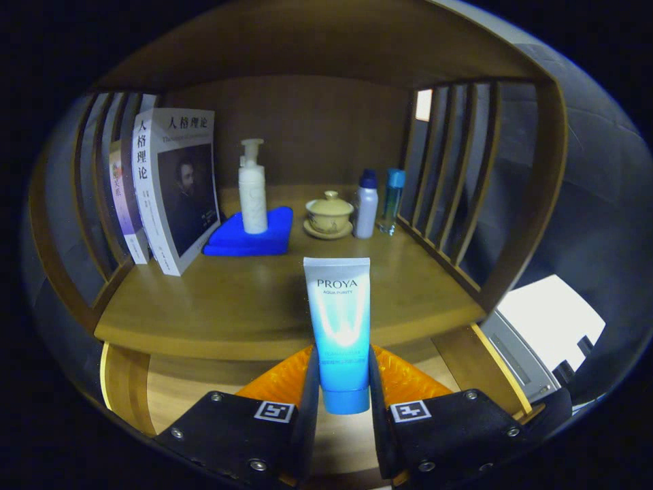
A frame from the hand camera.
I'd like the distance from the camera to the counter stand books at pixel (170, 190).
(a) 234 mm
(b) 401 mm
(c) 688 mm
(a)
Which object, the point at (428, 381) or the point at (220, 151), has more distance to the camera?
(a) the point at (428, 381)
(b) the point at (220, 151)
(b)
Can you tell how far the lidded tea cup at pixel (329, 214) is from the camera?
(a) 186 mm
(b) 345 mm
(b)
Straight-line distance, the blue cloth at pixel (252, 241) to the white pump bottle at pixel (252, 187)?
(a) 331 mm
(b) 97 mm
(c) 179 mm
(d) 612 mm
(b)
